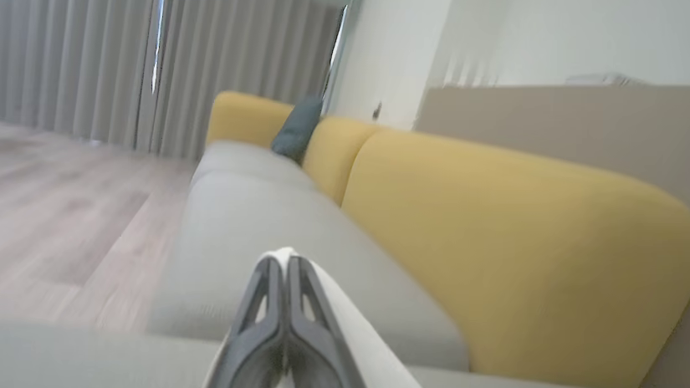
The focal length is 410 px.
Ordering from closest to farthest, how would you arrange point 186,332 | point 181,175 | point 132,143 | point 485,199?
1. point 186,332
2. point 485,199
3. point 181,175
4. point 132,143

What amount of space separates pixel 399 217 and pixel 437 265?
0.27 m

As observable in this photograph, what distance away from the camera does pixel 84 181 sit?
217.9cm

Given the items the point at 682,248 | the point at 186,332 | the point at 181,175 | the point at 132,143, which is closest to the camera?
the point at 186,332

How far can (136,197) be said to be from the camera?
2173mm

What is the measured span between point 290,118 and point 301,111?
0.12 metres

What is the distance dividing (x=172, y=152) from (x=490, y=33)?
275.3 cm

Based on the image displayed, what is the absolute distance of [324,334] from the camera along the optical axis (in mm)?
78

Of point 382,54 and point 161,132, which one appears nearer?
point 382,54

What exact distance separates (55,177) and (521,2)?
2.48 m

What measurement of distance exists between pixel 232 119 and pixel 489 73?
5.457 feet

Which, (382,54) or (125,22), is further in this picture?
(125,22)

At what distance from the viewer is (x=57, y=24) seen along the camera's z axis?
3153 millimetres

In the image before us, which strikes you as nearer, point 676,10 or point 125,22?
point 676,10

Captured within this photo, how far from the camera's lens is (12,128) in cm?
307.2

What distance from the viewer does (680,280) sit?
2.470 ft

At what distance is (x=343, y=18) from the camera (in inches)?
149.35

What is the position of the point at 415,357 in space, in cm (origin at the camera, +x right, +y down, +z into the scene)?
(12.0, 28.1, 70.1)

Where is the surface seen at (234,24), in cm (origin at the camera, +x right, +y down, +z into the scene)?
(-95.8, -146.8, 357.2)

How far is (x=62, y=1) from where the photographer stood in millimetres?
3132

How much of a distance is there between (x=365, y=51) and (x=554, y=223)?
2492 mm

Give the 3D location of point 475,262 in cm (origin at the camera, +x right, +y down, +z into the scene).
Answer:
(26.7, 14.5, 88.5)

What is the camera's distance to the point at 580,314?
0.72m
